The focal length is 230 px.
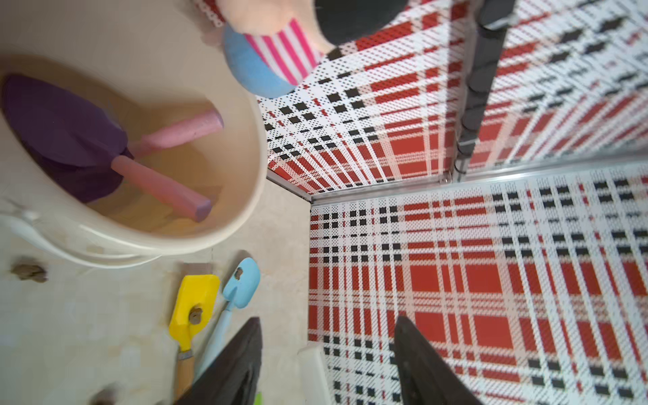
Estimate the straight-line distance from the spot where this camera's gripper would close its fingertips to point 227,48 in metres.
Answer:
0.207

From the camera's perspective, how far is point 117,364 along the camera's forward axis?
275 millimetres

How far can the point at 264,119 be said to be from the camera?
1.563 feet

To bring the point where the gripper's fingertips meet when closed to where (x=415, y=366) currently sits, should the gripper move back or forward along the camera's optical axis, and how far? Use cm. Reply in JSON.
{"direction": "back", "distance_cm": 2.1}

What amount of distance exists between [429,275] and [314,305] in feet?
1.224

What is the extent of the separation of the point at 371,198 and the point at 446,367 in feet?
2.338

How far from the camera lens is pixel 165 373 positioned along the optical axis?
0.321 meters

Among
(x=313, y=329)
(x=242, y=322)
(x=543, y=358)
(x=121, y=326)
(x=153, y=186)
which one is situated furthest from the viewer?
(x=313, y=329)

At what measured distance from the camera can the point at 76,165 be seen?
214 mm

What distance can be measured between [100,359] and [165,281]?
0.318 ft

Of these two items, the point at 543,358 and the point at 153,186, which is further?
the point at 543,358

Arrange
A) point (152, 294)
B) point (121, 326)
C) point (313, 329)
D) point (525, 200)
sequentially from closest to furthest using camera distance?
point (121, 326), point (152, 294), point (525, 200), point (313, 329)

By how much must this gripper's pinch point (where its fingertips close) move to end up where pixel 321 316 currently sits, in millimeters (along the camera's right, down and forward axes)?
(-18, 301, 644)

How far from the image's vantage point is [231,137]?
11.33 inches

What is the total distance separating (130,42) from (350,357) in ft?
2.542

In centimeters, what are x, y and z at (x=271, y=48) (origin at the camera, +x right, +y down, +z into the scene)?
(-4.3, -10.9, 17.5)

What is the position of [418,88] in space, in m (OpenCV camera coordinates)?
(0.147, -0.168, 0.367)

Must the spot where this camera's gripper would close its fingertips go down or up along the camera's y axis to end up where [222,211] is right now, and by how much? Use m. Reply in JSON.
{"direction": "up", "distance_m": 0.039}

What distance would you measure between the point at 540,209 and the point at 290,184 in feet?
2.199

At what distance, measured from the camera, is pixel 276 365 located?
1.740ft

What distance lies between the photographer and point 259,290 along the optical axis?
509 mm

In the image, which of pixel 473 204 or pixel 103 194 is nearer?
pixel 103 194

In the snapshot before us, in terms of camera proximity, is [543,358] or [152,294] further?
[543,358]

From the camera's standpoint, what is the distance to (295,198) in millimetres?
694

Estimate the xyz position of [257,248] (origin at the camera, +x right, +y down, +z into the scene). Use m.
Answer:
(-0.159, 0.102, 0.517)

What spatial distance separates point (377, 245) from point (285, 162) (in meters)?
0.371

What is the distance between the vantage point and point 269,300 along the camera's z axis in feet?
1.756
